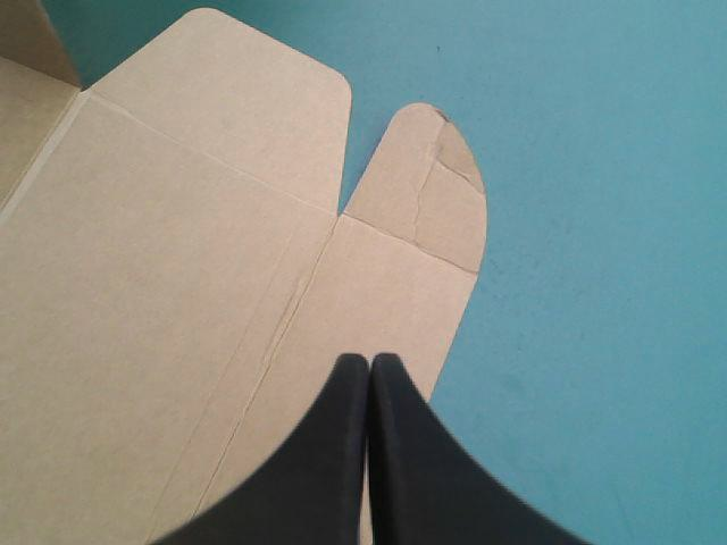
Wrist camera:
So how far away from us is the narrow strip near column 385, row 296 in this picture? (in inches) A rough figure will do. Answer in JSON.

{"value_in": 14}

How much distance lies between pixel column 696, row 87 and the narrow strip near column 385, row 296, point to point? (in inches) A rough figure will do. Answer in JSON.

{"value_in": 11}

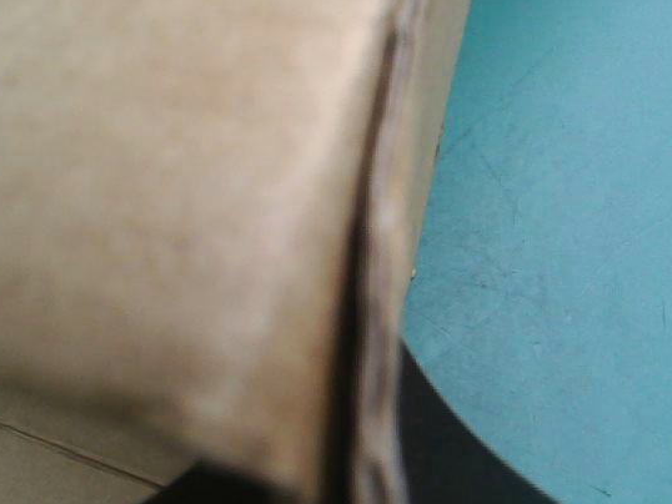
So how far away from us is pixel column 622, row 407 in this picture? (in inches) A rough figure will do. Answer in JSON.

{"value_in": 8}

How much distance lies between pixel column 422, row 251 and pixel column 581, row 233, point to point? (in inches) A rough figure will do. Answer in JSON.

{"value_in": 2}

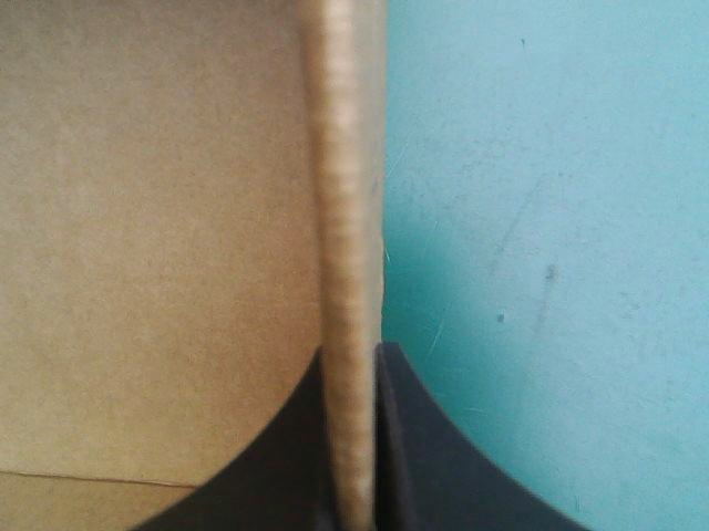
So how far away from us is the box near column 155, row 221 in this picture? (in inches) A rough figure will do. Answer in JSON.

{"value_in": 7}

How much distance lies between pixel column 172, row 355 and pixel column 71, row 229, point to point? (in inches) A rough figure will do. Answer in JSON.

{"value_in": 2}

